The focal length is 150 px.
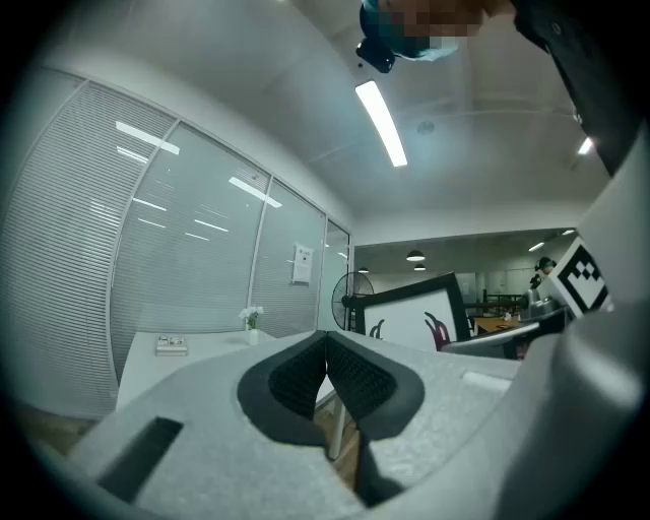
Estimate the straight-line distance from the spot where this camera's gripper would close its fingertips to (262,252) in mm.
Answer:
1506

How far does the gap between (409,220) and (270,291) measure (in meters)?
2.779

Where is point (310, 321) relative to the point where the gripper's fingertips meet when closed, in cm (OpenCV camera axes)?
(-23.0, 80.2, 188.4)

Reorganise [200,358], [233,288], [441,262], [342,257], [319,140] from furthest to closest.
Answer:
[441,262] > [342,257] > [319,140] > [233,288] > [200,358]

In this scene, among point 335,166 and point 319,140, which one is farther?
point 335,166

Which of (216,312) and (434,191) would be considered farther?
(434,191)

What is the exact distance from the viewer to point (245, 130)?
1.238 meters

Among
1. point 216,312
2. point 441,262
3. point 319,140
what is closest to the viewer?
point 216,312

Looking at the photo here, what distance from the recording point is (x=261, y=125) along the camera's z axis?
1.397 metres

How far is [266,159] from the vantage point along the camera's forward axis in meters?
1.493

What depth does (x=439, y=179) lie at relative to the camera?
2.091 metres

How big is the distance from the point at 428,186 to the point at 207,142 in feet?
10.456

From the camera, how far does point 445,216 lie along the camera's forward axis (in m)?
2.406

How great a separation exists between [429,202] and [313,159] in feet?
7.798

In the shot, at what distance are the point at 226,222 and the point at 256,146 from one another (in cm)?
94.6

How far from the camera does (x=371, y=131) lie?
1602 mm

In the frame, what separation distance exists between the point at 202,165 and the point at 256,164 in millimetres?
557

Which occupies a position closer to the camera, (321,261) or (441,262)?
(321,261)

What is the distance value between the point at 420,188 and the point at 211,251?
3210 millimetres

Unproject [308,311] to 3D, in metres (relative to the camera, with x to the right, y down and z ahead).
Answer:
(-0.244, 0.702, 1.974)

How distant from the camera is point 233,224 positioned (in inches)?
47.75

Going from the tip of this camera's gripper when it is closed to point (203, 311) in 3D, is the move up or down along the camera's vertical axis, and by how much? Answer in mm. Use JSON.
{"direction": "down", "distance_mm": 356}

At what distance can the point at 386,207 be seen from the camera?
10.145 feet

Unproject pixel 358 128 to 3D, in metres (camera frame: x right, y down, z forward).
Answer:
(0.402, -1.670, 1.589)

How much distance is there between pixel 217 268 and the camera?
1097 millimetres

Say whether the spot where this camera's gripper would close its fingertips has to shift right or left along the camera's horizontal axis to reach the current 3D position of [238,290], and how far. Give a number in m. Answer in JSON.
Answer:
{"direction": "left", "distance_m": 0.787}

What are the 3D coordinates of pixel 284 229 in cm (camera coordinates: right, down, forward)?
(-48.2, -34.6, 171.9)
